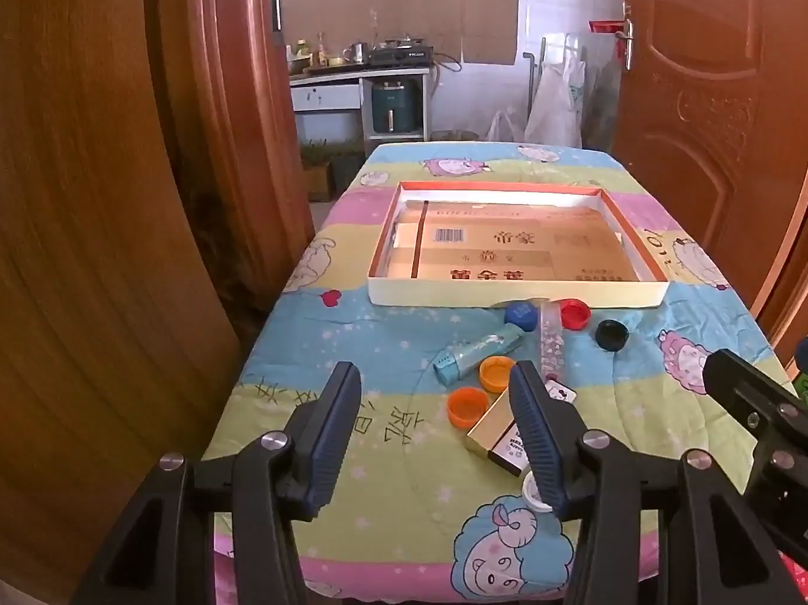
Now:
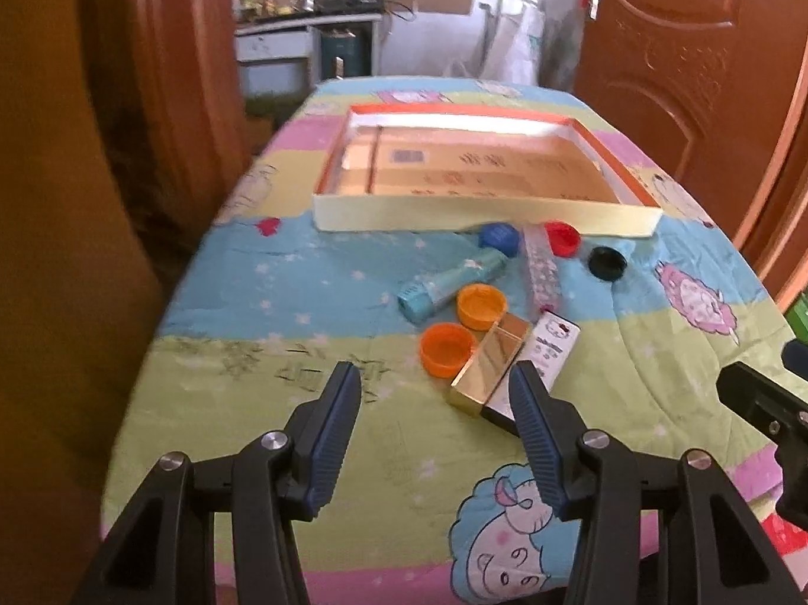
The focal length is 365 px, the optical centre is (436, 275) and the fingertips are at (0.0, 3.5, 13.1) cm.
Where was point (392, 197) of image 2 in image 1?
[434, 280]
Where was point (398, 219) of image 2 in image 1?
[438, 297]
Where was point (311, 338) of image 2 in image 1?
[365, 394]
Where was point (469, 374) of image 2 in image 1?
[482, 426]
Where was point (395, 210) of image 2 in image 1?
[436, 290]
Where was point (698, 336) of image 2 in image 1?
[689, 398]
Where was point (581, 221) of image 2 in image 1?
[593, 297]
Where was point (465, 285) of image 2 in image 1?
[487, 356]
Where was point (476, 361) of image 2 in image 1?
[488, 416]
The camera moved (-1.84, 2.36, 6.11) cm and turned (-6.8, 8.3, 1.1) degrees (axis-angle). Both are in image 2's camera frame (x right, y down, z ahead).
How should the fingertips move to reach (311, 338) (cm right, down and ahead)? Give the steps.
Same point in image 1: (365, 394)
Lens distortion: too large to triangulate
Depth ≈ 19.9 cm
Right of the camera ≈ -7.2 cm
Down from the camera ≈ 3.6 cm
From the fingertips = (right, down, depth) − fingertips = (-7.2, 3.6, 19.9) − (0.0, 3.5, 13.1) = (-7.2, 0.1, 6.8) cm
Is that point where the fingertips would close? no
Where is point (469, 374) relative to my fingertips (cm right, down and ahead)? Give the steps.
Same point in image 1: (482, 426)
Lens distortion: too large to triangulate
Depth ≈ 17.6 cm
Right of the camera = (x − centre x) × depth ÷ focal length = (469 − 436) × 17.6 ÷ 365 = 1.6 cm
Down from the camera = (y − centre y) × depth ÷ focal length = (374 − 275) × 17.6 ÷ 365 = 4.8 cm
From the fingertips = (right, down, depth) − fingertips = (1.6, 4.8, 17.6) − (0.0, 3.5, 13.1) = (1.6, 1.3, 4.5) cm
Is that point where the fingertips would close? no
